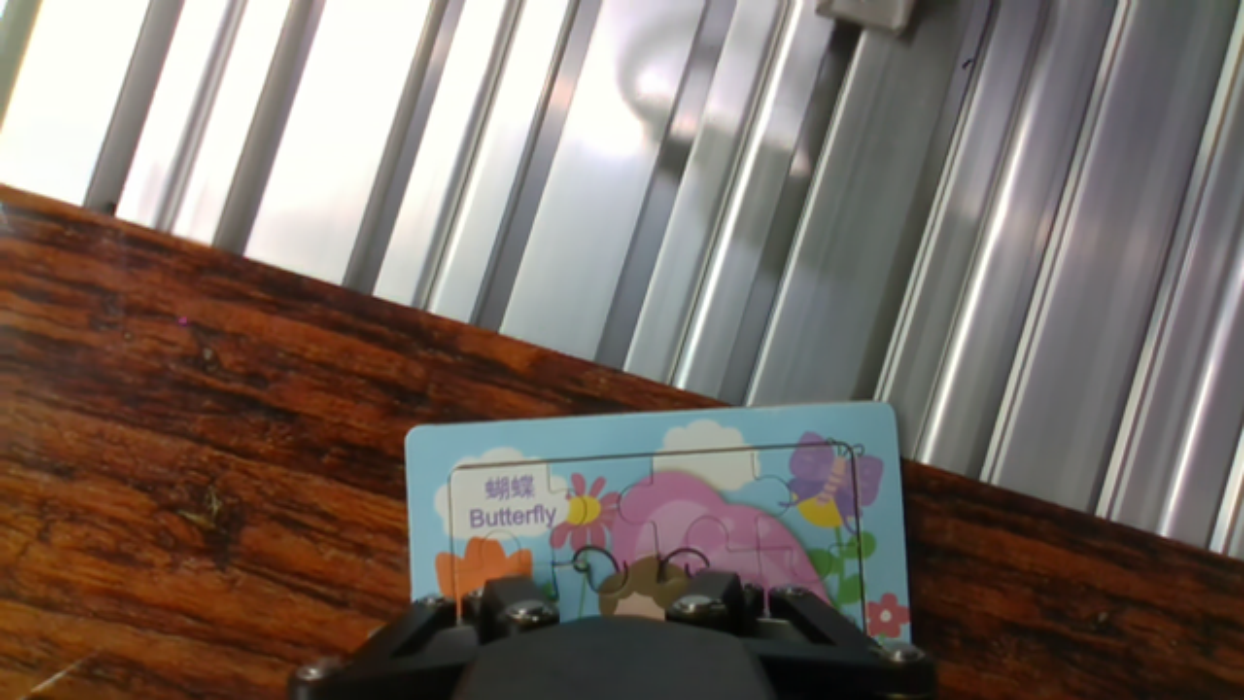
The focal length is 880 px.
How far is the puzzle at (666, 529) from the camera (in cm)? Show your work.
Actual size ≈ 14.6 cm
Opposite edges: (413, 539), (901, 520)
Size in pixels = √((901 - 413)² + (539 - 520)²) = 488 px
Depth = focal length × actual size / size in pixels = 880 × 14.6 / 488 = 26.3 cm
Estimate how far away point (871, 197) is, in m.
0.276
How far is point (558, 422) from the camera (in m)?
0.264
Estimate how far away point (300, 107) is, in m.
0.268
